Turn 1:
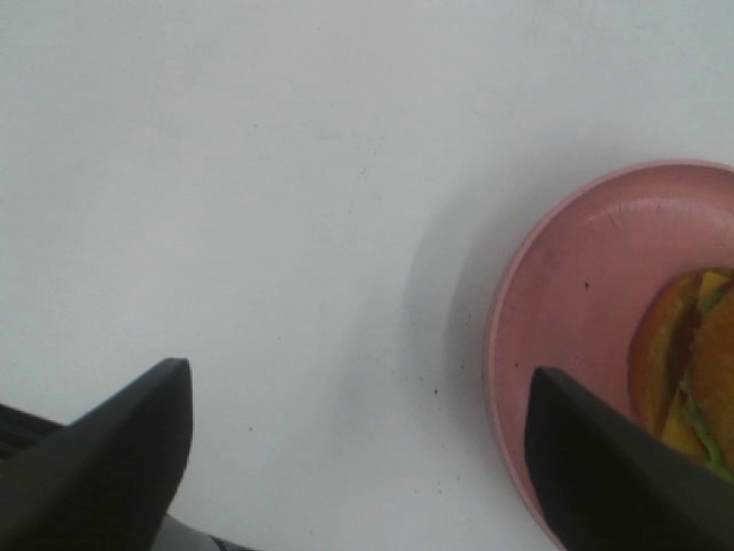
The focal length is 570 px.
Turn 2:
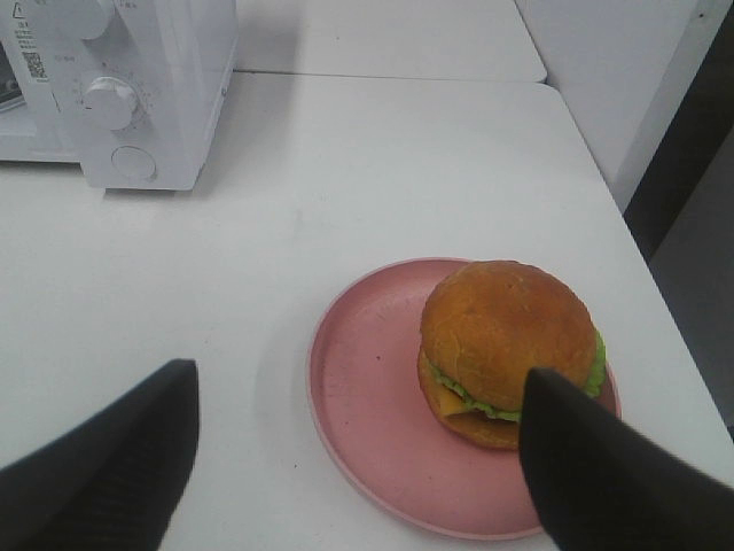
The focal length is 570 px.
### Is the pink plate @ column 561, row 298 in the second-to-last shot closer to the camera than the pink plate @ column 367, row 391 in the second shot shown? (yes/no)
yes

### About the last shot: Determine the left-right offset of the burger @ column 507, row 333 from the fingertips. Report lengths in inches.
right: 3.0 inches

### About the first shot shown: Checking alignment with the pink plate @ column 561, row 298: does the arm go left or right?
right

